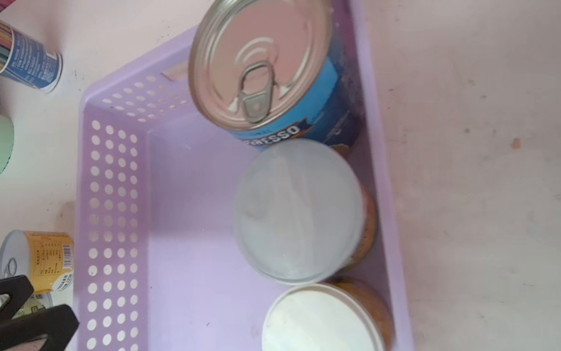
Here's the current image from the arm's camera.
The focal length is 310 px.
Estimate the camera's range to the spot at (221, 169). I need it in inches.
roughly 12 inches
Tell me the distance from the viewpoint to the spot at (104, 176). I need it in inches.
roughly 11 inches
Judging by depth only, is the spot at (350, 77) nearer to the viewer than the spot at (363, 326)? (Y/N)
N
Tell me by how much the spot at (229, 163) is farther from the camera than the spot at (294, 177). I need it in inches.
roughly 5 inches
